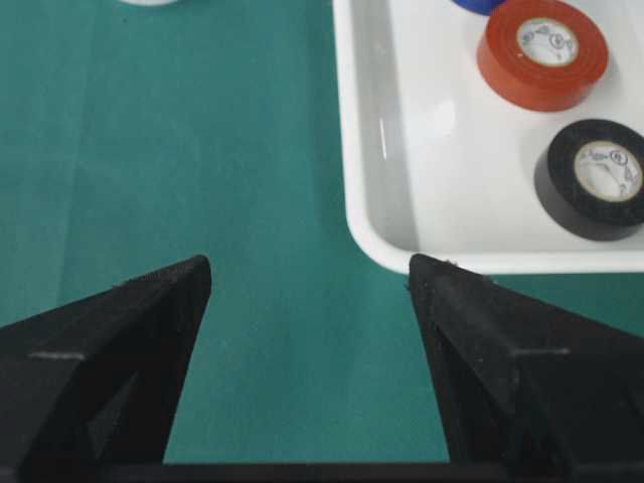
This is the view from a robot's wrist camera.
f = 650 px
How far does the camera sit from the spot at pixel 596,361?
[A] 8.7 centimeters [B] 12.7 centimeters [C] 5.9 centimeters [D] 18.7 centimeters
[A]
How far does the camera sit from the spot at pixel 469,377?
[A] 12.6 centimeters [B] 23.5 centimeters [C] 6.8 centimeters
[A]
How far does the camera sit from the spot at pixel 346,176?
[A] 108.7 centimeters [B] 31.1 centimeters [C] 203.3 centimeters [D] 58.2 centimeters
[B]
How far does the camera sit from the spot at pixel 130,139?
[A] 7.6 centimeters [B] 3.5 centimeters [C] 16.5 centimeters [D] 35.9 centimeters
[D]
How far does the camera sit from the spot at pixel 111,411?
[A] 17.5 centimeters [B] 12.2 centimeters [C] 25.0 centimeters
[B]
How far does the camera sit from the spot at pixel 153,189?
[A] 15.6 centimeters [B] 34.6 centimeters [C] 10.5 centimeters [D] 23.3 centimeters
[B]
